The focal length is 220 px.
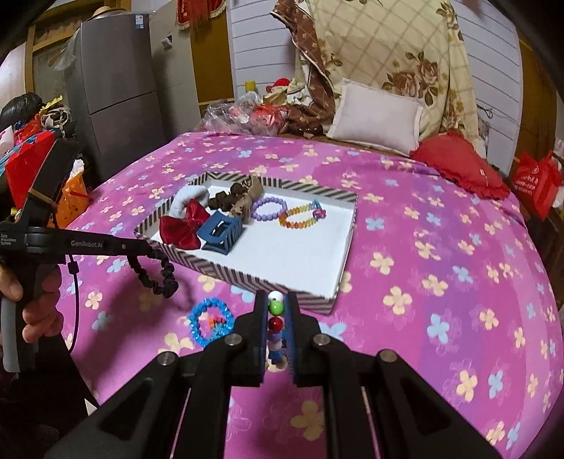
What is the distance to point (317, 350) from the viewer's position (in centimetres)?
6.8

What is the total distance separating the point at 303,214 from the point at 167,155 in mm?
636

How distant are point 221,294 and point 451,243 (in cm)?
40.0

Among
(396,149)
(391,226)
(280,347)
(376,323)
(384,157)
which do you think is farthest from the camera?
(396,149)

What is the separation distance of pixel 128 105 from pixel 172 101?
21.69 inches

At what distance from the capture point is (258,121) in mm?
897

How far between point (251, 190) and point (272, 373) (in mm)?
307

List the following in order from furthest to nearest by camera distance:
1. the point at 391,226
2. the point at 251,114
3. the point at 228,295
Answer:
1. the point at 251,114
2. the point at 391,226
3. the point at 228,295

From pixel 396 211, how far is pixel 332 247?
18.2cm

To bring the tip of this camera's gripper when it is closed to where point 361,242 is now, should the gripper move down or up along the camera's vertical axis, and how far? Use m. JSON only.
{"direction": "up", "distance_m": 0.035}

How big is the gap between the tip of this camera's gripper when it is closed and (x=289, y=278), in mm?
147

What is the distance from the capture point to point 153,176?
1.950ft

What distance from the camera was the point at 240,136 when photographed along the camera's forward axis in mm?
834

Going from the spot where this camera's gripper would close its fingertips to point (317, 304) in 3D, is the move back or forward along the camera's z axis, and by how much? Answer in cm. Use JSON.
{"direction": "forward", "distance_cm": 9.0}

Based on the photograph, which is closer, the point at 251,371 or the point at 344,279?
the point at 251,371

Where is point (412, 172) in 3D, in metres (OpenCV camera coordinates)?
(0.406, -0.200, 0.507)

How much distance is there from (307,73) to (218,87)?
0.699m

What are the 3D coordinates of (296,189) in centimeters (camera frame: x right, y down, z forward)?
(4.7, -9.9, 40.0)

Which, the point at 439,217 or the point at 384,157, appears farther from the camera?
the point at 384,157

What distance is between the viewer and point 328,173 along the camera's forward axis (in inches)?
19.07

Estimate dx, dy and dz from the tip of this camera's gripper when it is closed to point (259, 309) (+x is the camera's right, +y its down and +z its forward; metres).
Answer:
(-0.007, -0.005, -0.033)

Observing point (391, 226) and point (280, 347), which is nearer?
point (280, 347)

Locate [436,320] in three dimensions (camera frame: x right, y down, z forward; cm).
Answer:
(20.7, 9.9, 20.1)

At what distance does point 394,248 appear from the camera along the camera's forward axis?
300mm

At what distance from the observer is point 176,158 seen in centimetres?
68.9

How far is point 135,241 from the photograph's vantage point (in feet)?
0.662

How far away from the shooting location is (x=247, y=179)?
432mm
